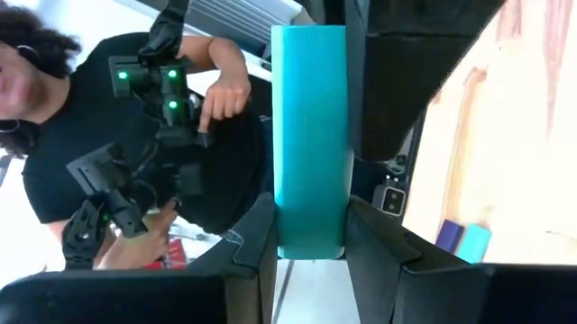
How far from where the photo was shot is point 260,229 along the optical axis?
0.075 m

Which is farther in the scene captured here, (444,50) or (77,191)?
(77,191)

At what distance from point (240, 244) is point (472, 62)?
1.771 feet

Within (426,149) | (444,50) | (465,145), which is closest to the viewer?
(444,50)

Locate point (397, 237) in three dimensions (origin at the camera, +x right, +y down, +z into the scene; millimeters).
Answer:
(27, 19, 72)

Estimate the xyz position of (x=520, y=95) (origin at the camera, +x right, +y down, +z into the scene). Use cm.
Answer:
(31.4, -8.7, 39.1)

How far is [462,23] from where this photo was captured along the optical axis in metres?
0.060

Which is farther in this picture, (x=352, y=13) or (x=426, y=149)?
(x=426, y=149)

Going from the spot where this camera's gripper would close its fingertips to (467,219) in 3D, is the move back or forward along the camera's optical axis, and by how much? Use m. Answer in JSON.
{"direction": "forward", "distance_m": 0.297}

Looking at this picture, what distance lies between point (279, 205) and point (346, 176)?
2.3 cm

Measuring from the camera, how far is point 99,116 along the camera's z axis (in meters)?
0.577

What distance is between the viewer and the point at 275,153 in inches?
3.55

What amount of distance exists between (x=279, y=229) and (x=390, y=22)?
0.068 meters

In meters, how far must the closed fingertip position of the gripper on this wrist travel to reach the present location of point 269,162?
0.611

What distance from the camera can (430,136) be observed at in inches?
19.78

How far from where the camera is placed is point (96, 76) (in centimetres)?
59.2

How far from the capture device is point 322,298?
1862 mm

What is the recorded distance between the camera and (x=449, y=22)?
61 mm

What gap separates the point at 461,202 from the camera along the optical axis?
42.0 cm

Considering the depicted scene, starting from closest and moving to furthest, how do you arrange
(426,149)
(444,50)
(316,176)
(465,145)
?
1. (444,50)
2. (316,176)
3. (465,145)
4. (426,149)

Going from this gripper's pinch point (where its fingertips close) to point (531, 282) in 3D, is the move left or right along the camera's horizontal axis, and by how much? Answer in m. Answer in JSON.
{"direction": "right", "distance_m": 0.019}

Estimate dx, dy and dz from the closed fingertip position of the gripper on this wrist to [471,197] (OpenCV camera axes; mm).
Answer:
(248, 34, 300)

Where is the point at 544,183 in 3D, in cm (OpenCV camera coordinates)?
(30.1, 2.7, 33.9)

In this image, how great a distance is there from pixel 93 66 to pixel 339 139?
0.683 metres

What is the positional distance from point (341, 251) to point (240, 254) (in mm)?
49
